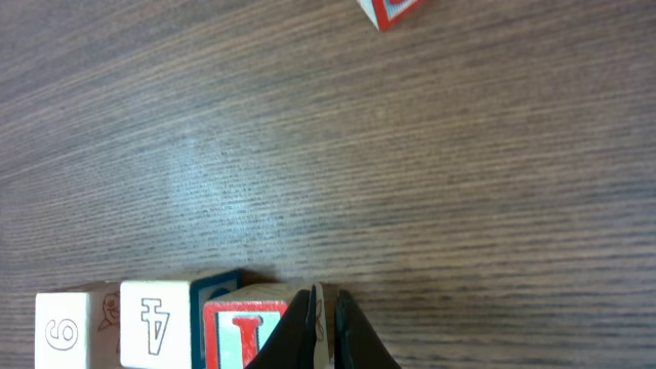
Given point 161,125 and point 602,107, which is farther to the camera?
point 161,125

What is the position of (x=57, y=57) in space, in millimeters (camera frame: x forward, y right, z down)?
(187, -151, -71)

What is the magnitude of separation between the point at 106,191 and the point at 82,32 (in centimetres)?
9.3

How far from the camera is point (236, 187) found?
0.14 meters

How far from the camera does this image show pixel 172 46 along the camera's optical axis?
0.522ft

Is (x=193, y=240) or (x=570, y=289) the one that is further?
(x=193, y=240)

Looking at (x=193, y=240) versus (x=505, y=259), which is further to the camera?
(x=193, y=240)

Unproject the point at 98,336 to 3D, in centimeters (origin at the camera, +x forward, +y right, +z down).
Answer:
(12.3, -8.4, 5.7)

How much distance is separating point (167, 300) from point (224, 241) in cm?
3.5

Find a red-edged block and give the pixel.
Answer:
(395, 11)

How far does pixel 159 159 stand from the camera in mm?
154

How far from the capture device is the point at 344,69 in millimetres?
130

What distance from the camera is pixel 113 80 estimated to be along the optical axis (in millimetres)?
170

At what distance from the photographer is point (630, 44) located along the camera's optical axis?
0.10 meters

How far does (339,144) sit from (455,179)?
4.4 centimetres

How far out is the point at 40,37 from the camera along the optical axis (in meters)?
0.19

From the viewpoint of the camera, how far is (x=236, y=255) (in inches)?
5.35

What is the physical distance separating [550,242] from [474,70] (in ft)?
0.20
